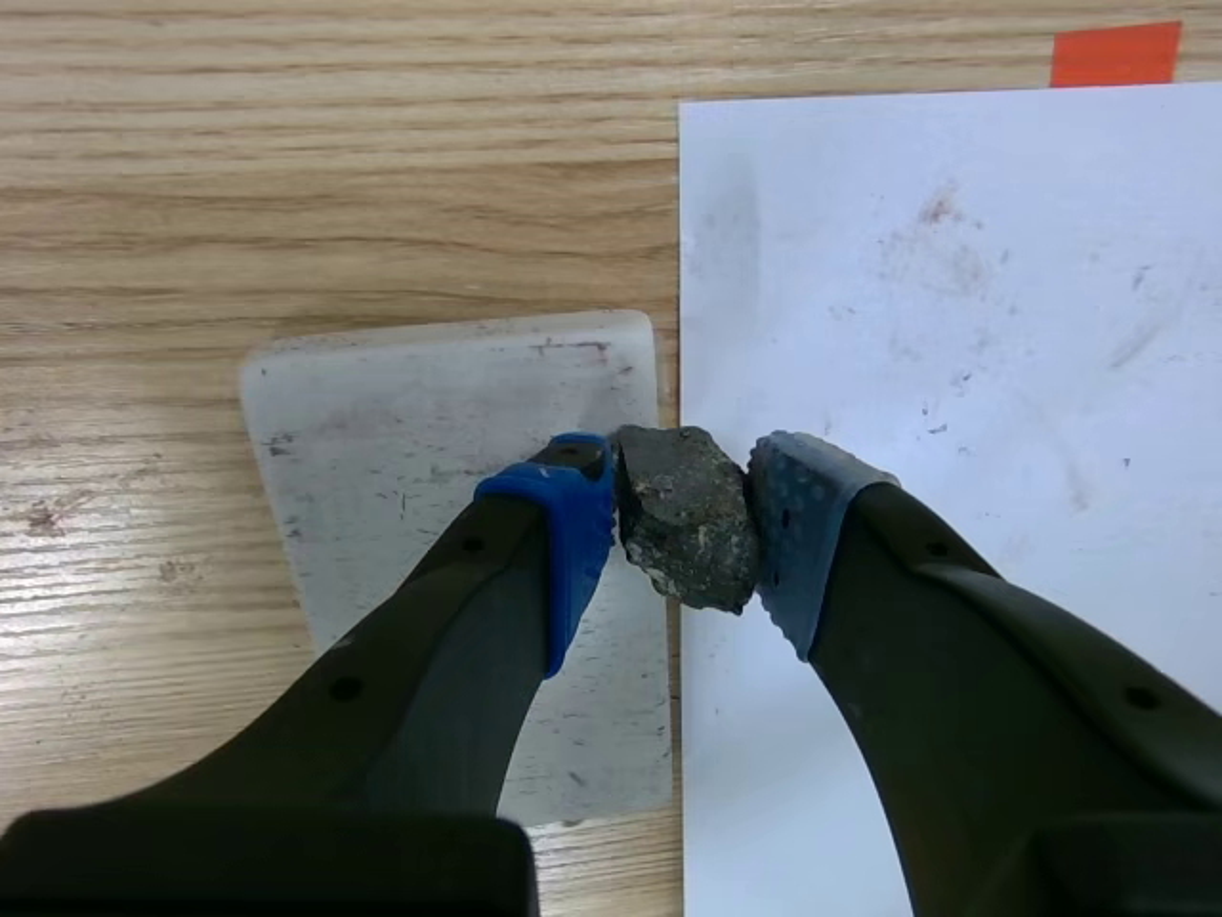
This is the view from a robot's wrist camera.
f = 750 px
Q1. Looking at the picture, what's the actual width of the dark grey mineral at pixel (684,516)?
A1. 22 millimetres

Q2. How far is the white paper sheet at pixel (965,287) from where the picture was taken?
A2. 125 millimetres

Q3. How far apart are the white paper sheet at pixel (965,287) and the dark grey mineral at pixel (684,516) in real space, point to point?
A3. 61 millimetres

